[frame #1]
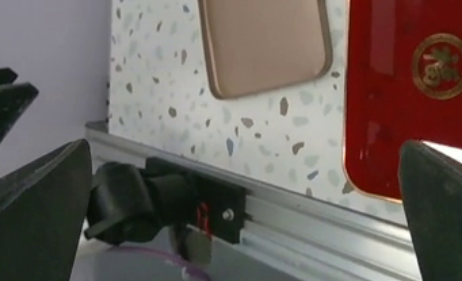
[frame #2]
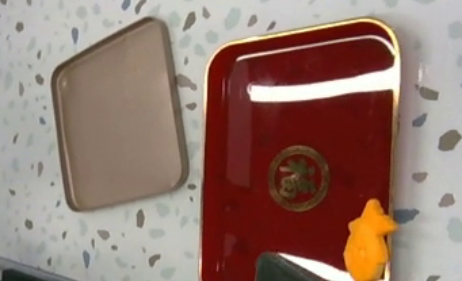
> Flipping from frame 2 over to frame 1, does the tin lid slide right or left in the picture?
right
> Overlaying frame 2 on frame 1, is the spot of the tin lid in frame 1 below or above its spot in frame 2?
above
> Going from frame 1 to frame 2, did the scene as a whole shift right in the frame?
no
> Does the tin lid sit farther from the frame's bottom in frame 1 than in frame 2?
yes
